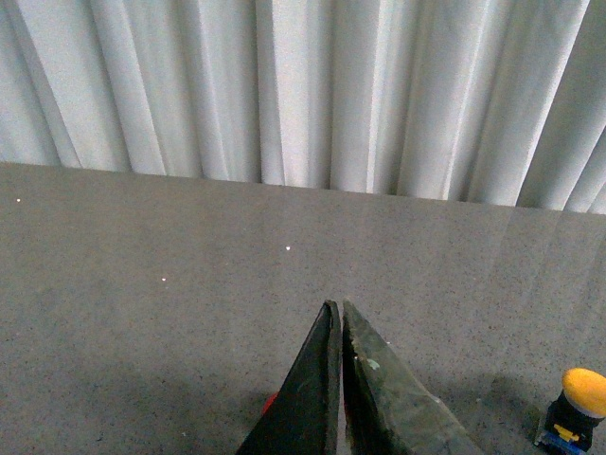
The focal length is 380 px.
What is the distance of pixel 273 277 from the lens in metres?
0.500

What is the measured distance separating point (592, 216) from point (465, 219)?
228 millimetres

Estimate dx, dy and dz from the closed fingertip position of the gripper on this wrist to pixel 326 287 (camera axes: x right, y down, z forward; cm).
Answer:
(2.1, 4.8, 38.1)

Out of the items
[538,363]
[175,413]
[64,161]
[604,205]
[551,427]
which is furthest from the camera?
[64,161]

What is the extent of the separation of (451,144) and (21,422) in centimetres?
65.9

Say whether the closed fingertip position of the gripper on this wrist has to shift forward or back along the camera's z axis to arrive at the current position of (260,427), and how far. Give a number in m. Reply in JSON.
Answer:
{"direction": "back", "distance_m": 0.042}

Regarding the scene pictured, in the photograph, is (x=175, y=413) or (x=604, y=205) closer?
(x=175, y=413)

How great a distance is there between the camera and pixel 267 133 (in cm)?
67.1

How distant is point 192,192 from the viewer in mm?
718

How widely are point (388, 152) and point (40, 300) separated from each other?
57.5 cm

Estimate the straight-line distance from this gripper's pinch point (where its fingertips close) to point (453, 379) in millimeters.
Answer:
318

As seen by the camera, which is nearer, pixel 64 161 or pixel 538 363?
pixel 538 363

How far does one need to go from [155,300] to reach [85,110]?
455 mm

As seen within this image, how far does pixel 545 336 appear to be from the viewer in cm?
40.9

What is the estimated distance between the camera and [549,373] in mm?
366

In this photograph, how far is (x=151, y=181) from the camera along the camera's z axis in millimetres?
764

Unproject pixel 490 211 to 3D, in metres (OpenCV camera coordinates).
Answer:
(0.330, -0.037, 0.662)

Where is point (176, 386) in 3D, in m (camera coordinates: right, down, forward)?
(-0.120, 0.146, 0.358)

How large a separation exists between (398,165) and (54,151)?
2.311ft

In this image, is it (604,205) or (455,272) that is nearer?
(455,272)

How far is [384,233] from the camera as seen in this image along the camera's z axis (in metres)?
0.595

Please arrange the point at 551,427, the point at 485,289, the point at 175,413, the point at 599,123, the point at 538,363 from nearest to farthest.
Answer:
the point at 551,427 < the point at 175,413 < the point at 538,363 < the point at 485,289 < the point at 599,123

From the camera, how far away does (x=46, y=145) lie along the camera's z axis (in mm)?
778

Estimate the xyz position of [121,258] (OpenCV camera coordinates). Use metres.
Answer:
(-0.257, 0.036, 0.534)

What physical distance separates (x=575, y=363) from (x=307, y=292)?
291 millimetres

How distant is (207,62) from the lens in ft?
1.985

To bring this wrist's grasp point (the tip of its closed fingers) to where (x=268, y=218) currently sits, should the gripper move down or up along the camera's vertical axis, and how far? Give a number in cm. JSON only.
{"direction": "up", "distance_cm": 4.6}
